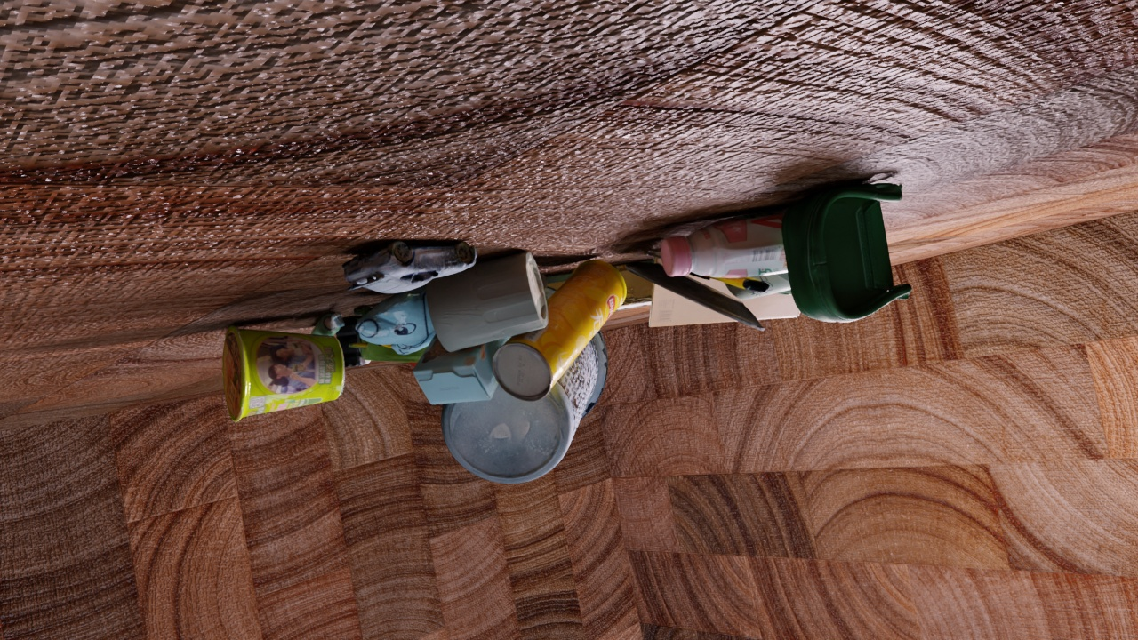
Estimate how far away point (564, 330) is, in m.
0.873
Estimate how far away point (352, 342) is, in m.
1.113
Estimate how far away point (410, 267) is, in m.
0.651
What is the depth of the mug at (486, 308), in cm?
83.8
